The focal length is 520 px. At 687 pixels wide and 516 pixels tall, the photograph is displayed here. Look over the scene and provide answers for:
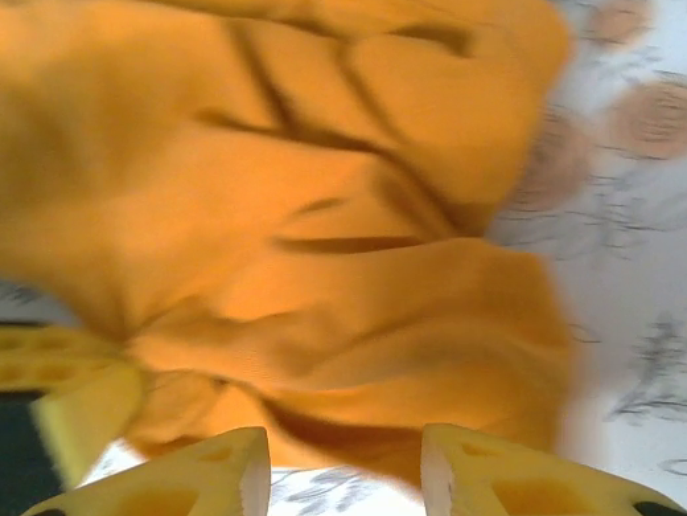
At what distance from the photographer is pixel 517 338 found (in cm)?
15.1

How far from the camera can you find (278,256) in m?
0.161

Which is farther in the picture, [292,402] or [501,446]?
[292,402]

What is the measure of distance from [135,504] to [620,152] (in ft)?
0.551

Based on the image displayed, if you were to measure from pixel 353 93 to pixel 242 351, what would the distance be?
0.091 metres

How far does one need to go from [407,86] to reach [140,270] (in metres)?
0.115

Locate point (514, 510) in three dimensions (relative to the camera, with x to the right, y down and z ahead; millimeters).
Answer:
(24, 36, 73)

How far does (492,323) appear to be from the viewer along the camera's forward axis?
150mm

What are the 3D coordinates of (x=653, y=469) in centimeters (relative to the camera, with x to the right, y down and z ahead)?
(9.1, 6.2, 15.1)

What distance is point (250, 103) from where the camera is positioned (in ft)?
0.588

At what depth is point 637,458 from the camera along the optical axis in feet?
0.501

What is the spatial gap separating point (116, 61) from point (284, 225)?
10.3 cm

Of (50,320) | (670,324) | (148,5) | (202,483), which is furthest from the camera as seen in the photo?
(50,320)

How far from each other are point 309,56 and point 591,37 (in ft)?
0.320

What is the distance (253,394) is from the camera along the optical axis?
171 mm

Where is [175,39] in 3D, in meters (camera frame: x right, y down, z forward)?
(-0.063, -0.081, 0.189)

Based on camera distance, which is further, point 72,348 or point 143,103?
point 143,103

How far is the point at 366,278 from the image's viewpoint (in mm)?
154

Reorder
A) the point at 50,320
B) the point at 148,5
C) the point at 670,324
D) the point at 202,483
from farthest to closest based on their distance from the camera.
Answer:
the point at 50,320
the point at 148,5
the point at 670,324
the point at 202,483

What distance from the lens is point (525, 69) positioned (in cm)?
14.9

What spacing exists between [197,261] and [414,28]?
0.372 feet

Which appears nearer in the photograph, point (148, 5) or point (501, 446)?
point (501, 446)

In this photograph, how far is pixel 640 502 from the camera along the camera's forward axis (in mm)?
64
